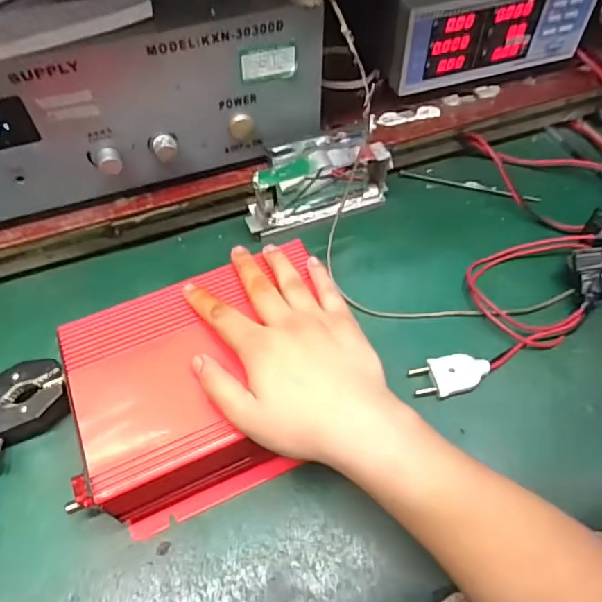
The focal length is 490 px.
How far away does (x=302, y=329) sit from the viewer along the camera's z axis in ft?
1.083

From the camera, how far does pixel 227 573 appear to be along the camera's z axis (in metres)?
0.339

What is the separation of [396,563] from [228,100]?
0.378 m

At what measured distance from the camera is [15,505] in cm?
36.5

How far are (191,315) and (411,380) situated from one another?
188mm

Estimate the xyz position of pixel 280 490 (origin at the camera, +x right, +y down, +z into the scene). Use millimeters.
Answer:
(-15, 141, 366)

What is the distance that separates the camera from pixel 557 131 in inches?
22.59

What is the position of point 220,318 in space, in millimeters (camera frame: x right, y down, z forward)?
(-56, 12, 345)

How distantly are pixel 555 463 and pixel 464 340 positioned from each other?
11.6 centimetres

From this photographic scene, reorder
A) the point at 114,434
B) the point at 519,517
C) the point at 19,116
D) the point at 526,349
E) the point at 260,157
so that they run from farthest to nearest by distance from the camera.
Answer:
1. the point at 260,157
2. the point at 526,349
3. the point at 19,116
4. the point at 114,434
5. the point at 519,517

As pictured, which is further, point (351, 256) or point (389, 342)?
point (351, 256)

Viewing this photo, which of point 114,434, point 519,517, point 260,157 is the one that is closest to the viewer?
point 519,517

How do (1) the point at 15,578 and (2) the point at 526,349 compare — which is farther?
(2) the point at 526,349

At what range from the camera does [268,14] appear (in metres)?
0.374

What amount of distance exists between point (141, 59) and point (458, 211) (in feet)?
1.108

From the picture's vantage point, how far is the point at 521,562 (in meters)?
0.277

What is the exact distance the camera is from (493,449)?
0.388 meters

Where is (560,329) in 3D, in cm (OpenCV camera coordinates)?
(22.4, 2.4, 42.6)

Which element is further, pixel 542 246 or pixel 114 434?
pixel 542 246

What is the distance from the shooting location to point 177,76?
15.11 inches

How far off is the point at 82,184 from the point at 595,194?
51.7 centimetres

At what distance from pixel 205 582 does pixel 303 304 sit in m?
0.203

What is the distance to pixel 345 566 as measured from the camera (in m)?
0.339
